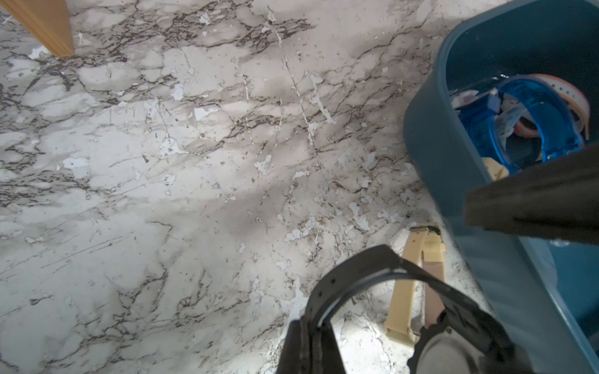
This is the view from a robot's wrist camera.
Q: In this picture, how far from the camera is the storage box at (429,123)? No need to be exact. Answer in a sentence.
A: From the lens, the storage box at (429,123) is about 6 inches away.
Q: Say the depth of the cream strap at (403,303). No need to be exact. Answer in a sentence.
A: The cream strap at (403,303) sits 6 inches from the camera.
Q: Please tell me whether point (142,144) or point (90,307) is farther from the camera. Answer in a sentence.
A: Between point (142,144) and point (90,307), the greater distance from the camera belongs to point (142,144).
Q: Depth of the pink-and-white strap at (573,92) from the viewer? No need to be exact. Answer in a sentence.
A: Along the camera's viewing axis, the pink-and-white strap at (573,92) is 6 inches out.
